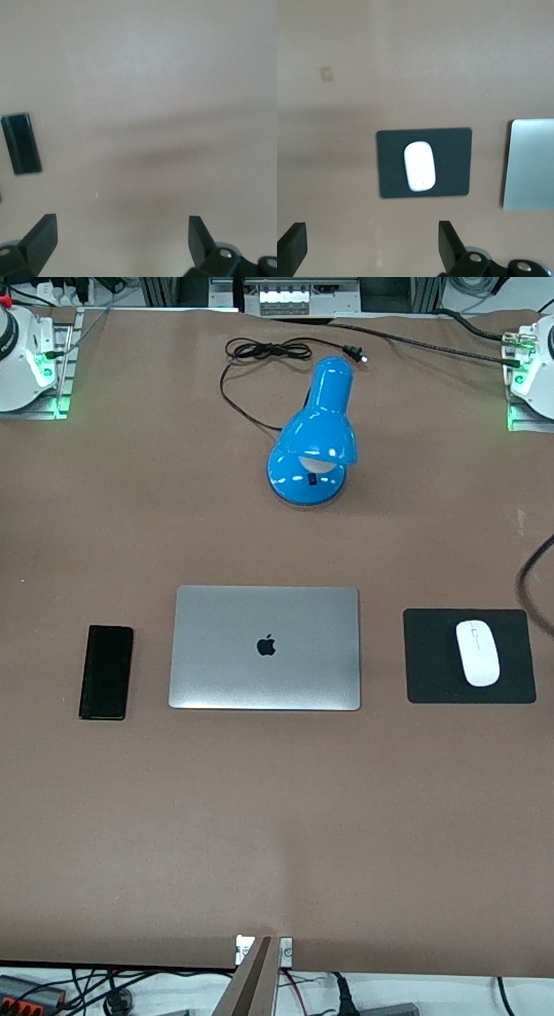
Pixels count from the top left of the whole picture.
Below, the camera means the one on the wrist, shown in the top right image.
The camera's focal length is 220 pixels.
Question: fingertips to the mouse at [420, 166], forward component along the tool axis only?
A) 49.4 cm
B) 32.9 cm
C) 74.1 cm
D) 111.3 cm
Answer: B)

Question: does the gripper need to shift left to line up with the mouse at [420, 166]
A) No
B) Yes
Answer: A)

